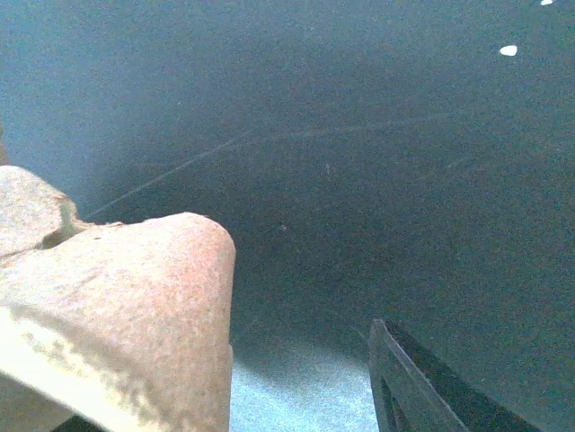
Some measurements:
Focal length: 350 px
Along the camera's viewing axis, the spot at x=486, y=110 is 11.6 centimeters out.
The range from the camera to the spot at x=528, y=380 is 10.9 centimeters.
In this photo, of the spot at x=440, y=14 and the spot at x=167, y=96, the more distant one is the spot at x=167, y=96.
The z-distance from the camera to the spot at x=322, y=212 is 13.6 centimeters.
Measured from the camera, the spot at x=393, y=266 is 12.5 centimeters away.
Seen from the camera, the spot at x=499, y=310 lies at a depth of 11.2 centimeters.
